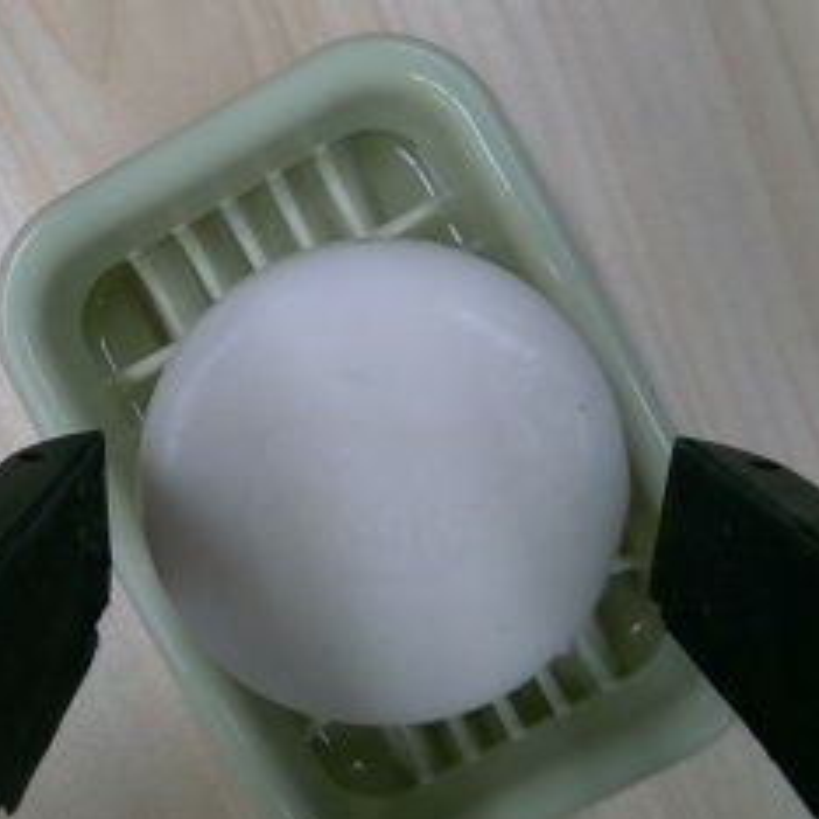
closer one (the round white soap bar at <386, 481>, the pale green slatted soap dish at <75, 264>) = round white soap bar
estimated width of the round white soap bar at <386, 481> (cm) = 6
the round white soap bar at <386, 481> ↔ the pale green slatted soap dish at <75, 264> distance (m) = 0.06
